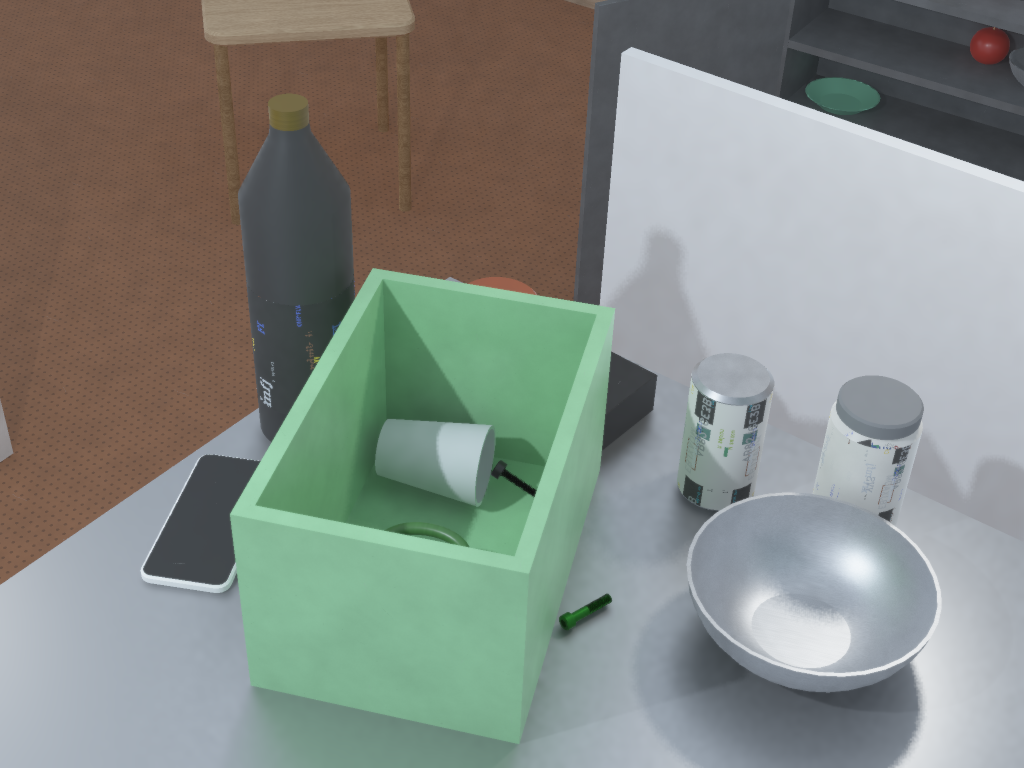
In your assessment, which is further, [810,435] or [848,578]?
[810,435]

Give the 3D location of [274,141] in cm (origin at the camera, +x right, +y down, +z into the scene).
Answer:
(-18.0, -18.4, 109.0)

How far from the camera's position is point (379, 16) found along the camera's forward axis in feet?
9.931

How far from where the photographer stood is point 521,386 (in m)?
1.186

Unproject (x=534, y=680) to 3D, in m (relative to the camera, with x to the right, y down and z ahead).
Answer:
(0.016, 0.213, 1.031)

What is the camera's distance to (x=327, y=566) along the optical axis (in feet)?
3.093

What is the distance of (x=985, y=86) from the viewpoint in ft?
8.464

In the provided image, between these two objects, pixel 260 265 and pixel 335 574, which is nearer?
pixel 335 574

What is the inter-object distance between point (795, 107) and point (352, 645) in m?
0.805

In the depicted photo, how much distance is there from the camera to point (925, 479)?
1.619 m

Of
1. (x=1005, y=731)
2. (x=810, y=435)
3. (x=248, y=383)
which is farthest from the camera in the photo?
(x=248, y=383)

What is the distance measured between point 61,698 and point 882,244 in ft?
3.056

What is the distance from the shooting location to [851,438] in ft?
3.634

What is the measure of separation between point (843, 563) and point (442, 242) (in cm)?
215.5

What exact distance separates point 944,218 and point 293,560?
0.813 metres

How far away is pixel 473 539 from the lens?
116.1 centimetres

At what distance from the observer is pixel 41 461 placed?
8.471 feet
